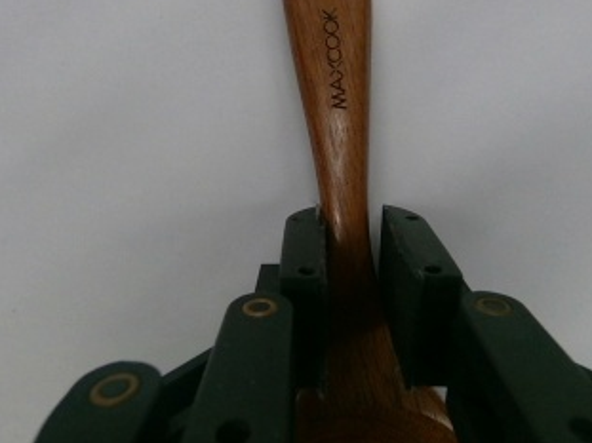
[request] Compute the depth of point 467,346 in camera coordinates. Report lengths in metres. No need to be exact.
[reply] 0.06 m
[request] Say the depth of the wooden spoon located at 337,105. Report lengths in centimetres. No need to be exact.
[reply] 9 cm
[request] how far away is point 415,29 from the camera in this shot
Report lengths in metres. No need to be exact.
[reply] 0.11 m
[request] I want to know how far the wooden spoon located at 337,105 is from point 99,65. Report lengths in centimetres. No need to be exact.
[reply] 7 cm
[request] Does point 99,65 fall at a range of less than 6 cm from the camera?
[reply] no
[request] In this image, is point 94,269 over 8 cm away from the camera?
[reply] yes
